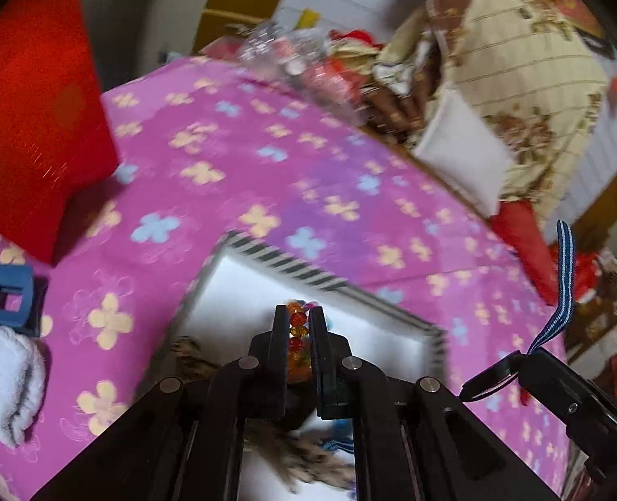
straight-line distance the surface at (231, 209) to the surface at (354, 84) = 24.9 in
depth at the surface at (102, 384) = 4.3 in
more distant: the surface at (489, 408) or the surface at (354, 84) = The surface at (354, 84)
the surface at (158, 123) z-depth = 10.9 in
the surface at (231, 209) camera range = 9.7 in
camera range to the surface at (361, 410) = 2.4 in
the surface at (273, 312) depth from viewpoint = 7.8 in
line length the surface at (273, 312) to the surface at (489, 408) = 12.9 in
